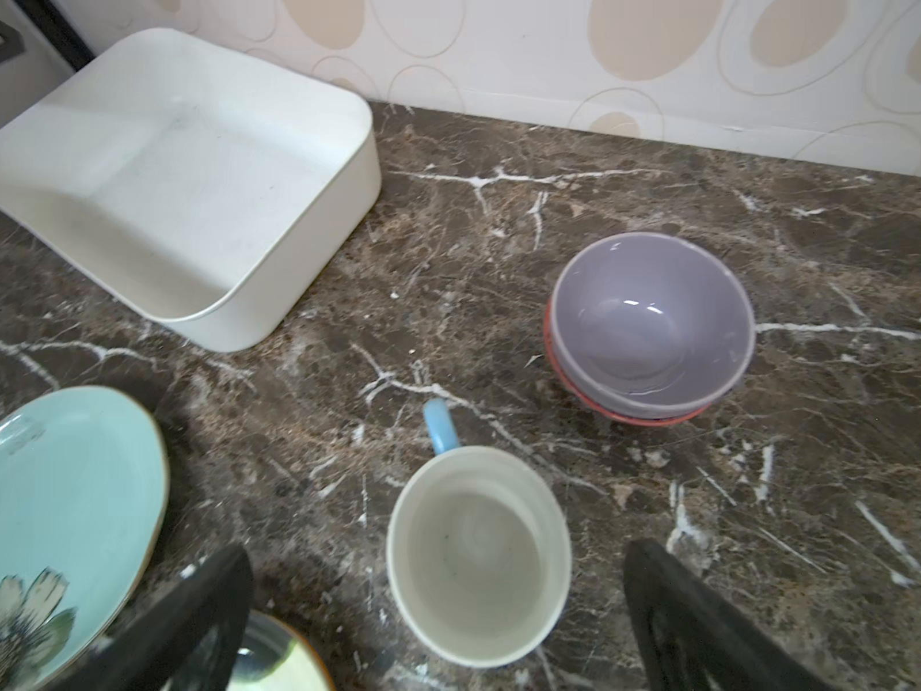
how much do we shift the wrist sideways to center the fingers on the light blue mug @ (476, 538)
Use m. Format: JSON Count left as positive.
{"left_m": -0.028}
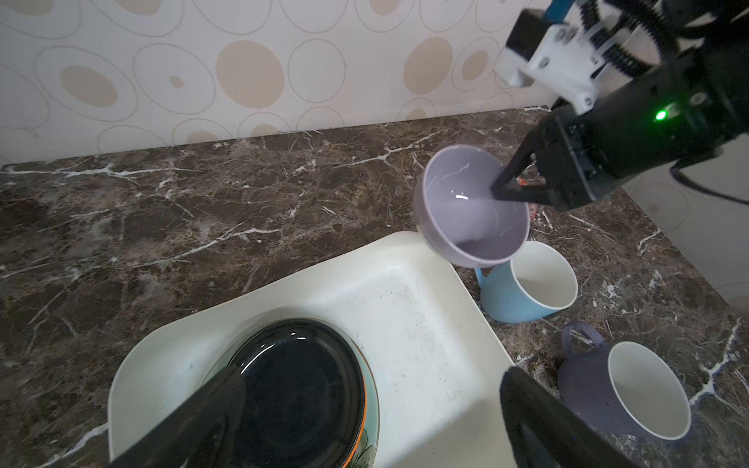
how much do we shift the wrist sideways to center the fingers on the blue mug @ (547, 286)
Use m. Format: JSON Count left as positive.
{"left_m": -0.239}
